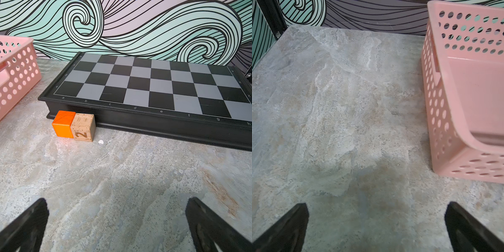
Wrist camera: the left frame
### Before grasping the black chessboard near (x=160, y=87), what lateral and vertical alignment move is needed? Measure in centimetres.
Right by 8 centimetres and up by 3 centimetres.

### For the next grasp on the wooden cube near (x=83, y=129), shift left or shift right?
Left.

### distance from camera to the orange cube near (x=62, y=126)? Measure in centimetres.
21 centimetres.

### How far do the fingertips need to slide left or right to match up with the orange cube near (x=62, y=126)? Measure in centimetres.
Left by 8 centimetres.

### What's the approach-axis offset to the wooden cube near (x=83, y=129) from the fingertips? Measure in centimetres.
12 centimetres.

